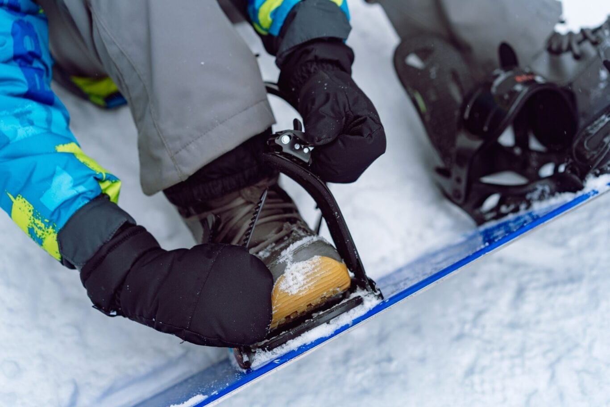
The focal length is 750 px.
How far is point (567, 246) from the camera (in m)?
1.254
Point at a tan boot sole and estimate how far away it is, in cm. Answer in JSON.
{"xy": [307, 288], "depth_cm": 91.9}
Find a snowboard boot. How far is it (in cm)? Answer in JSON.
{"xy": [276, 247], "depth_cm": 98.3}
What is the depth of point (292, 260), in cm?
94.3
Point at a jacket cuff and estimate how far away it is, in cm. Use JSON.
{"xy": [89, 230], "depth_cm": 91.1}
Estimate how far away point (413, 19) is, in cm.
139.0
